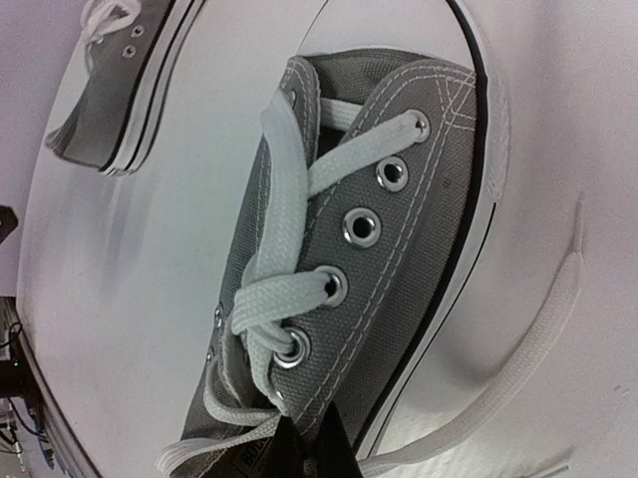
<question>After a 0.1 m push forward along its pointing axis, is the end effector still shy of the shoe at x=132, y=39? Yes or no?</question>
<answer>Yes</answer>
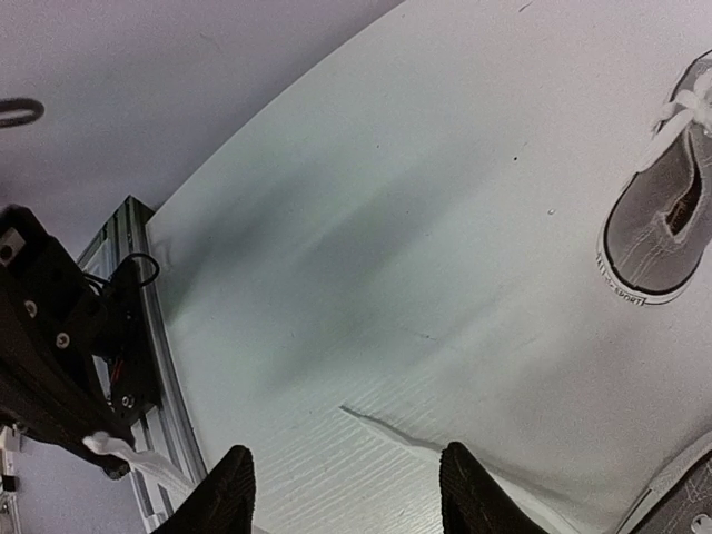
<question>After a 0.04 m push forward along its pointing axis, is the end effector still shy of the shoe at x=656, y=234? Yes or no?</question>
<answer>Yes</answer>
